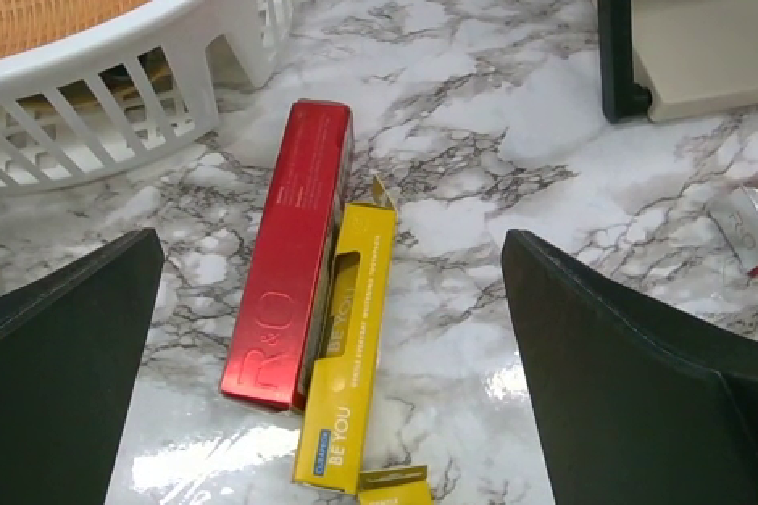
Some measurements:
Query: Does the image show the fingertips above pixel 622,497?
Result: Yep.
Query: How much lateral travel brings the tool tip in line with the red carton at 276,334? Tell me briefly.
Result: Just about 3.4 centimeters left.
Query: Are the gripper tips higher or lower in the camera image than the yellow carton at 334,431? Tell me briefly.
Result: In the camera image, the gripper tips appear higher than the yellow carton at 334,431.
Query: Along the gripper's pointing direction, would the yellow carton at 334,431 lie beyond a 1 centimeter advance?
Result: yep
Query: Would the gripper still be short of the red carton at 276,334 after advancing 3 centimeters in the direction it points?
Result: yep
